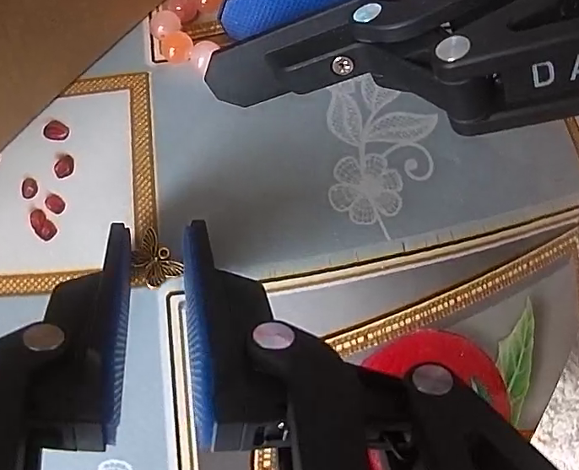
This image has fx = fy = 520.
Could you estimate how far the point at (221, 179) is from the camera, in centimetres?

About 14.1 cm

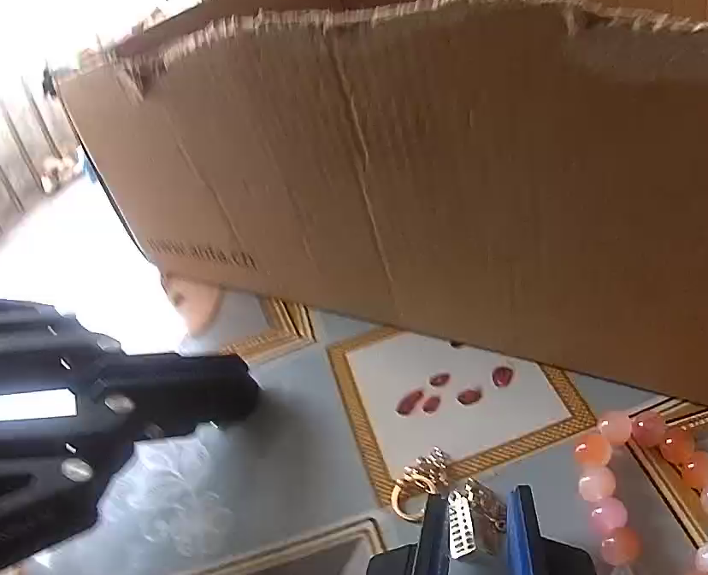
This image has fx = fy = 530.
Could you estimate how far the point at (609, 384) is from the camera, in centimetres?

About 14.3 cm

